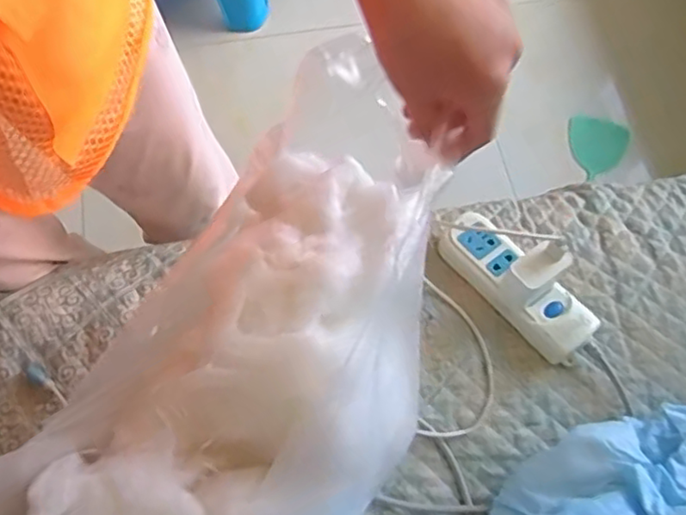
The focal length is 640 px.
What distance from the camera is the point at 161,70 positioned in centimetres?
55.1

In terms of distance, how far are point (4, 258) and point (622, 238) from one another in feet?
2.100

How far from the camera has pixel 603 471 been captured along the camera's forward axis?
0.558 m

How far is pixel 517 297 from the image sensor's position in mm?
655

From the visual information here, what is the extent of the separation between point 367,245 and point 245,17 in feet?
3.320

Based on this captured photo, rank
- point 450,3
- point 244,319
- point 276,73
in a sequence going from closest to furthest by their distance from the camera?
point 450,3 < point 244,319 < point 276,73

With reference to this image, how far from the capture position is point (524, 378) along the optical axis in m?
0.650

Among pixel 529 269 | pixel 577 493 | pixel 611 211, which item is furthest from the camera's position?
pixel 611 211

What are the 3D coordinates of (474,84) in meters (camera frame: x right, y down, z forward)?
(0.067, -0.091, 0.349)

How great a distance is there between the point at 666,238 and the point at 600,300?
115 mm

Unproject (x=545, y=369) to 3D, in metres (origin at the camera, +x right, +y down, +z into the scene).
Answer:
(0.190, 0.108, 0.658)

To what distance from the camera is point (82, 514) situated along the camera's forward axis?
368mm

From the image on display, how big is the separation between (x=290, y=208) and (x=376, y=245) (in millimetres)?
67

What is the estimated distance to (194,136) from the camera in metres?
0.635

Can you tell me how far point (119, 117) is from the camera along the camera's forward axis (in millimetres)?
471

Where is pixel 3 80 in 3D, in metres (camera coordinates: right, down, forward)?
(-0.175, -0.091, 0.303)

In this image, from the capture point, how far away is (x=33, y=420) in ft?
1.902

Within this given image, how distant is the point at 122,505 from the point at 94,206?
3.099 feet

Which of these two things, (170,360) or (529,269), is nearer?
(170,360)

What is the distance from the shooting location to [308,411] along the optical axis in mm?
403

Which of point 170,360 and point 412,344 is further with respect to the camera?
point 412,344

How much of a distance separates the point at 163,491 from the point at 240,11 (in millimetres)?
1131

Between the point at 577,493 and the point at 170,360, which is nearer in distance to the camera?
the point at 170,360
